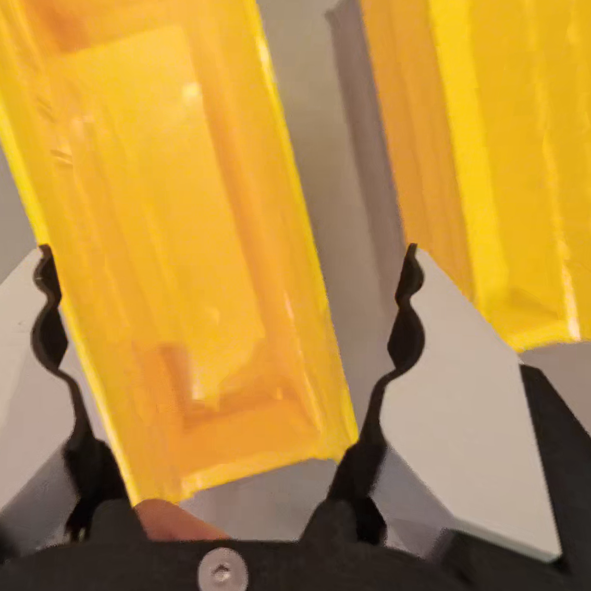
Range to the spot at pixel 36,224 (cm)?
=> It's 15.1 cm away.
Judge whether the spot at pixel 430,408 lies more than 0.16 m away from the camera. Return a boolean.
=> False
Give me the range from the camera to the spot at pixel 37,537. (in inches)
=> Estimated at 2.3 in.
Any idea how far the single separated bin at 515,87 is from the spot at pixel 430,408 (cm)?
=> About 31.0 cm.
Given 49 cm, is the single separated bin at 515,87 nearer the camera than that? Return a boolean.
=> True
